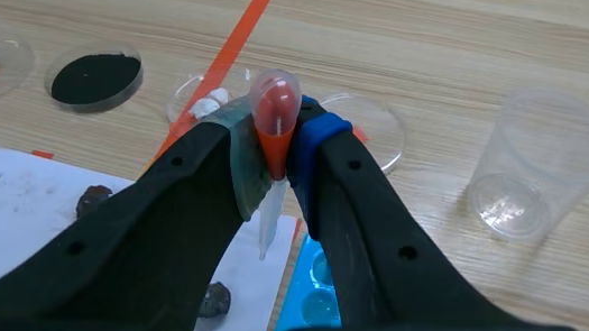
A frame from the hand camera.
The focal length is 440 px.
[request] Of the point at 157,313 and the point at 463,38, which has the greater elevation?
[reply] point at 157,313
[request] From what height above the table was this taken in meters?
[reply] 0.310
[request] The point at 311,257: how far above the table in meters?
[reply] 0.073
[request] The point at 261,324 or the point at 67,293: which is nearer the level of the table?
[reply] point at 261,324
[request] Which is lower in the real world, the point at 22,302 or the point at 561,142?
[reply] point at 561,142
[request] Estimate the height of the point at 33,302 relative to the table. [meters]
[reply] 0.253
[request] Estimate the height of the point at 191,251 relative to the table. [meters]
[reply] 0.226
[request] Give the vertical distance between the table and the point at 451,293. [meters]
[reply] 0.250
